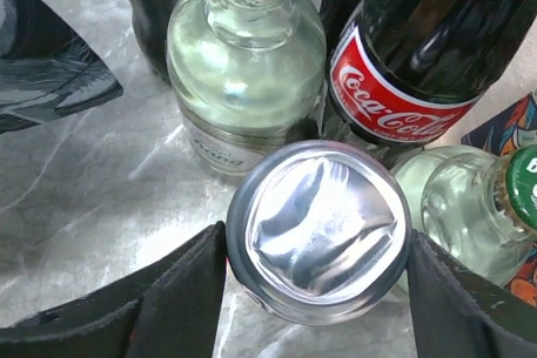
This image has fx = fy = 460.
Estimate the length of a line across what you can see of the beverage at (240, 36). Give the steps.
Physical size ~ 5.9 cm
Edges: (167, 54), (318, 19)
Apparent size = sqrt((318 - 167)**2 + (54 - 19)**2) = 155 px
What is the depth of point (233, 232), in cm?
12.9
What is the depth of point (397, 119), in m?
0.167
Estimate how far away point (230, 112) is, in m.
0.180
